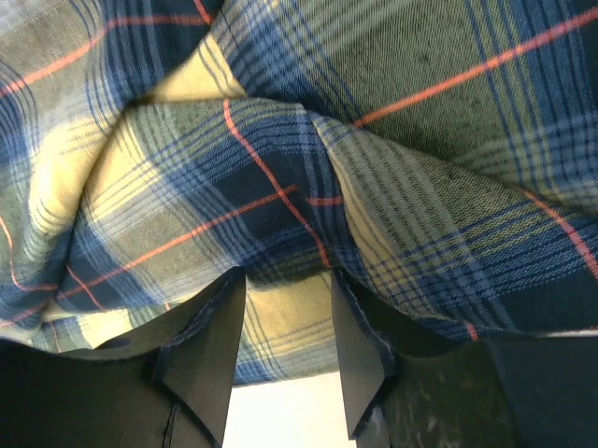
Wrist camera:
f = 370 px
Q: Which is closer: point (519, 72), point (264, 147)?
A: Point (519, 72)
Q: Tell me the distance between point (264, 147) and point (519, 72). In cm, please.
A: About 7 centimeters
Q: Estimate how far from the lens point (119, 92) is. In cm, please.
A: About 12 centimeters
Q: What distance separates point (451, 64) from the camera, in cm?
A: About 10 centimeters
